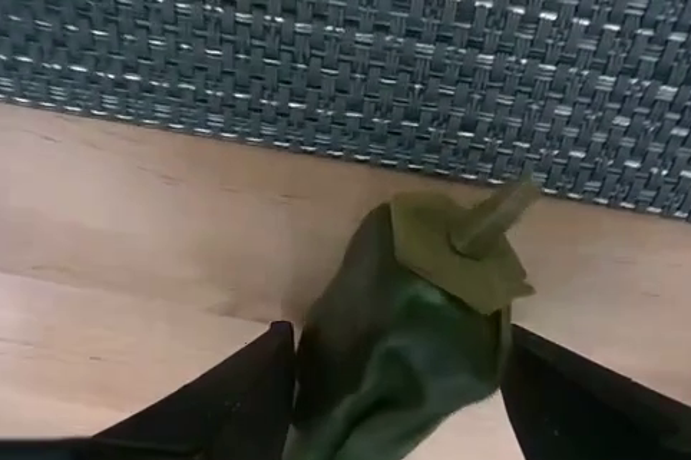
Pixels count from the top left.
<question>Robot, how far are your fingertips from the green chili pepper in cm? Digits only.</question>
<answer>2.7</answer>
